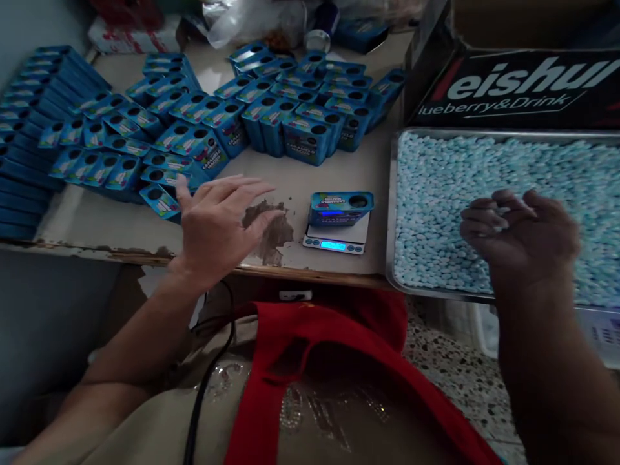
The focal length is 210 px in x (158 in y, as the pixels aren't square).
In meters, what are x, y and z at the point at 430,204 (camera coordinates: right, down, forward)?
(0.208, -0.064, 0.393)

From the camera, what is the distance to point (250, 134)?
37.6 cm

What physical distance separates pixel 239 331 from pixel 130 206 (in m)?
0.373

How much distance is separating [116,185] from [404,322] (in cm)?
59.7

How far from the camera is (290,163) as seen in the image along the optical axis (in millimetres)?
415

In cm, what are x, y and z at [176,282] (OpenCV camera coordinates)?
(-13.7, 6.9, 19.6)

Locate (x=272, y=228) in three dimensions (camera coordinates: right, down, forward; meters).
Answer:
(-0.070, -0.009, 0.373)

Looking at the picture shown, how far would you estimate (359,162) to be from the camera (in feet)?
1.418

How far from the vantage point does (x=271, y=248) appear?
1.184 feet

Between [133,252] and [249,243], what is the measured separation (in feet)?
1.005

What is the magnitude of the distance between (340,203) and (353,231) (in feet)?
0.361

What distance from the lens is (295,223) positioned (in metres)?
0.377

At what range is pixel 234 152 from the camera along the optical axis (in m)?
0.406

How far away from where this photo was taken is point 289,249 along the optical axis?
0.363 metres

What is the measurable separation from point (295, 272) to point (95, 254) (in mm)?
374

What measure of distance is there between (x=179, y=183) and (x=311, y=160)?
26.1cm

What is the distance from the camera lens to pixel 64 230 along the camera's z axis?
1.179 ft

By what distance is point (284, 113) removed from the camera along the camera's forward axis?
1.115 feet
